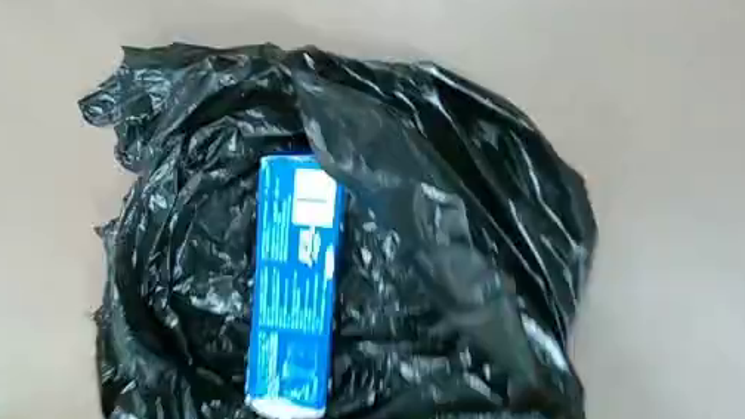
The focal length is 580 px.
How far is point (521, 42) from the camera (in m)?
0.370
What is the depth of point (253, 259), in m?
0.443
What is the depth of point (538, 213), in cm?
36.4
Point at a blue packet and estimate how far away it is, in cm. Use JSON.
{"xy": [293, 283], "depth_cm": 38.1}
